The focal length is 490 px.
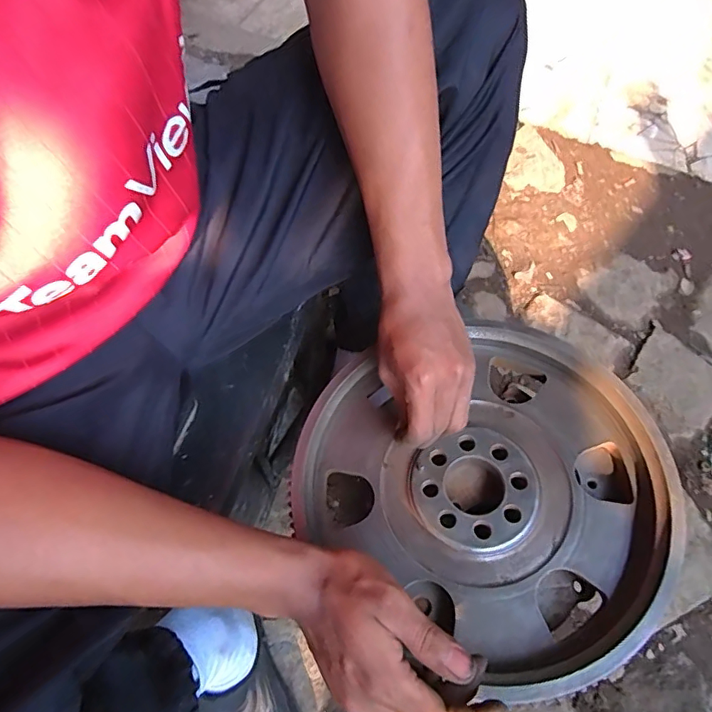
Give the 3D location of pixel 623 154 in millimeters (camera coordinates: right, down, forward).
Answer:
(550, -413, 1038)

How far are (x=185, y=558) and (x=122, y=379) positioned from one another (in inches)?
5.95

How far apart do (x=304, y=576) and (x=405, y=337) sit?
18.9 cm

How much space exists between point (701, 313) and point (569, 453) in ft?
1.963

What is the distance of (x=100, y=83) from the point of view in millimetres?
216

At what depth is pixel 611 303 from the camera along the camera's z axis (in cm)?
83.4

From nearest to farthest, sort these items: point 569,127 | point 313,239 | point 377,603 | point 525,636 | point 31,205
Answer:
point 31,205, point 377,603, point 525,636, point 313,239, point 569,127

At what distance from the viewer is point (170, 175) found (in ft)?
0.939

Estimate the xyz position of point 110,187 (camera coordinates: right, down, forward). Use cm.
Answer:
(-12.1, -8.3, 24.3)

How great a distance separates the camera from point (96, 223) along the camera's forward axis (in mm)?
248

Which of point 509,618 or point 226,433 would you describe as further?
point 226,433

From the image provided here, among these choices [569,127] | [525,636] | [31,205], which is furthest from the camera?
[569,127]

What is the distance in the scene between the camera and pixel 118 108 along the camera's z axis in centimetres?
22.7

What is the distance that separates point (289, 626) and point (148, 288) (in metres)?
0.456

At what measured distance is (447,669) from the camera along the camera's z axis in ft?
0.910

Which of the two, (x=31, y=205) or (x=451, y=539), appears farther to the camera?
(x=451, y=539)

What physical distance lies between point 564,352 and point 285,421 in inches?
15.22

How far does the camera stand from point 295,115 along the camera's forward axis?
1.350 ft

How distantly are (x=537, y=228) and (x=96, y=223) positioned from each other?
32.44 inches

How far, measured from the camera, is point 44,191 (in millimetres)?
229

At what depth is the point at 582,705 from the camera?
1.876 ft

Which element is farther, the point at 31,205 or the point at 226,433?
the point at 226,433

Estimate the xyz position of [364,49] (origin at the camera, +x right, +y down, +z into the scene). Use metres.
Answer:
(0.005, -0.194, 0.322)
